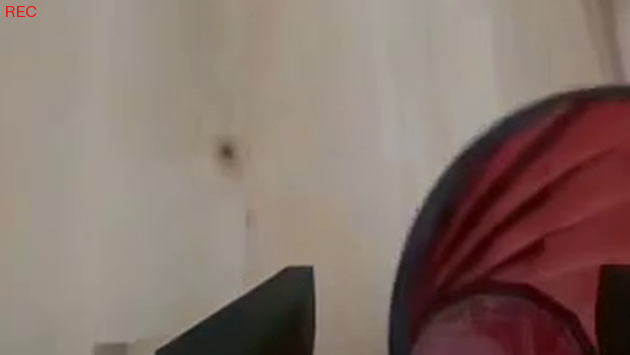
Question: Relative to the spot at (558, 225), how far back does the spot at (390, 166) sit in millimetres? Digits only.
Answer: 106

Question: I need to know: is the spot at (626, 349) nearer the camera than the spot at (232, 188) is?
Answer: Yes

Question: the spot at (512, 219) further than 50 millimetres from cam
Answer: Yes

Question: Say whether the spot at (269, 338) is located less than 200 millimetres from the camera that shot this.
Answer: Yes

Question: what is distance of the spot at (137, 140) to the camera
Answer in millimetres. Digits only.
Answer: 227

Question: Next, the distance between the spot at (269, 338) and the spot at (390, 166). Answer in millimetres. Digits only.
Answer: 151

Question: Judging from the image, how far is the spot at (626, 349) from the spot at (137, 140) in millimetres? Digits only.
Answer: 169

